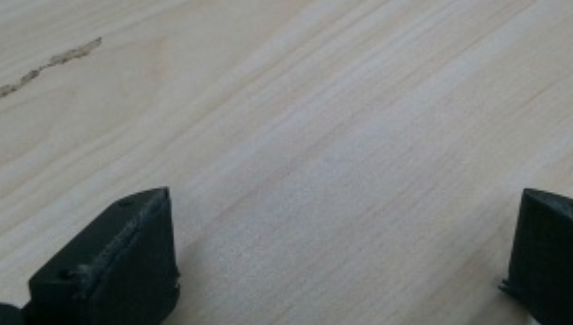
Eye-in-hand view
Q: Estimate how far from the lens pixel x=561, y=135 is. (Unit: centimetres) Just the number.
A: 12.3
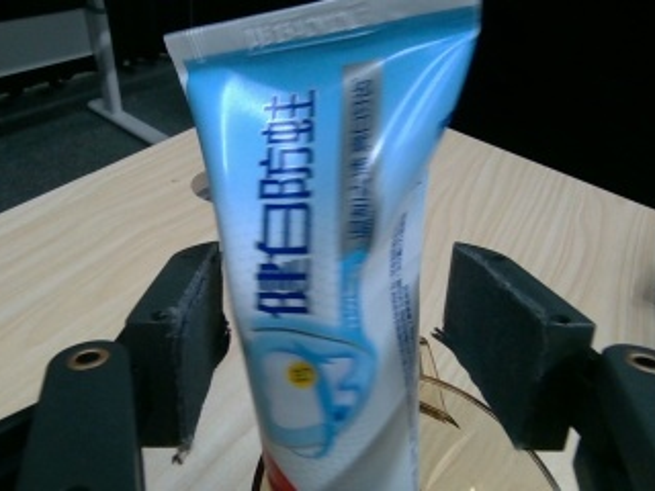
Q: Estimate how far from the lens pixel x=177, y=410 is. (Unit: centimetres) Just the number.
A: 7.0
